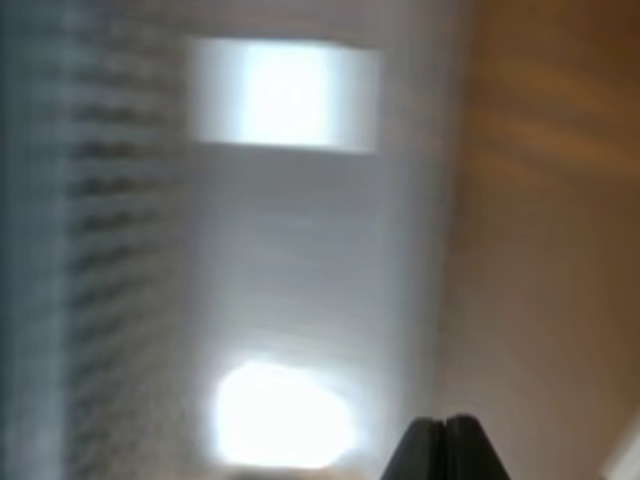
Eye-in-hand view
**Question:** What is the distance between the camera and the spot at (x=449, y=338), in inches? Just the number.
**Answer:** 11.2

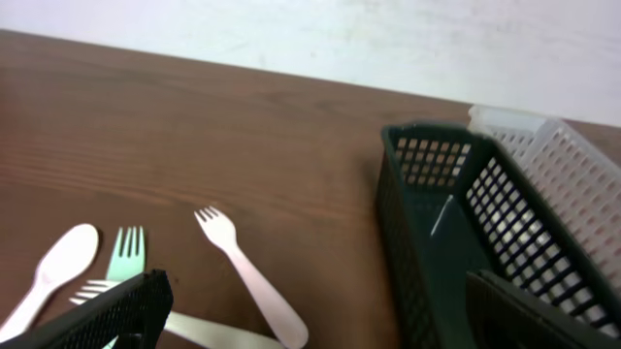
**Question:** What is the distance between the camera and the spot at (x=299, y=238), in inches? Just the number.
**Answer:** 12.0

